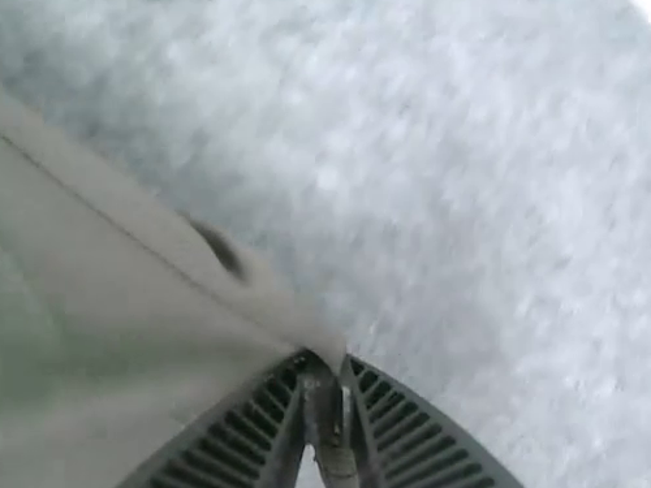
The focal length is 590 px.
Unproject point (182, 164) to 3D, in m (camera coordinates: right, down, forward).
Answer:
(-0.050, -0.028, 0.210)

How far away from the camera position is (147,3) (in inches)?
8.17

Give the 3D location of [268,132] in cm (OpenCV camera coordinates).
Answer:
(-2.1, -4.2, 22.3)

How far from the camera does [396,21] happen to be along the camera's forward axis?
24.7 centimetres

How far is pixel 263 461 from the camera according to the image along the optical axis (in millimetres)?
95

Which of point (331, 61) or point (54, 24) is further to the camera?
point (331, 61)

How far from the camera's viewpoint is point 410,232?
0.810 ft

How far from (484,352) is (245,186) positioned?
13.0 centimetres

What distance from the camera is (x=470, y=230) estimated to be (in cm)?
26.0

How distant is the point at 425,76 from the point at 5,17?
15.5 centimetres

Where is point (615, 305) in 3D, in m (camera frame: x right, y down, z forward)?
(0.150, 0.032, 0.296)

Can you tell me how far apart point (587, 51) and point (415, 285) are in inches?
6.20

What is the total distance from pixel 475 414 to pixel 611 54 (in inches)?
7.86

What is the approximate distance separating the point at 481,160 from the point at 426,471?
0.197m

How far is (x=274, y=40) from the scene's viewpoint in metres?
0.225

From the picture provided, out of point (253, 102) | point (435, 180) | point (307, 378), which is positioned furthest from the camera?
point (435, 180)

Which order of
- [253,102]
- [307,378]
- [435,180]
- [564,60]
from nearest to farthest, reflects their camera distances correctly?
1. [307,378]
2. [253,102]
3. [435,180]
4. [564,60]

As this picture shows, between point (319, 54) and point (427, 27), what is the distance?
0.179 feet

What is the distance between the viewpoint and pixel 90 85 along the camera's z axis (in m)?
0.200

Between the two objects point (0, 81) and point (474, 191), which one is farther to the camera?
point (474, 191)

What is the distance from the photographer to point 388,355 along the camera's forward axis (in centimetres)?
24.0

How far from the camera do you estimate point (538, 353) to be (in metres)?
0.273

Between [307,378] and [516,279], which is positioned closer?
[307,378]
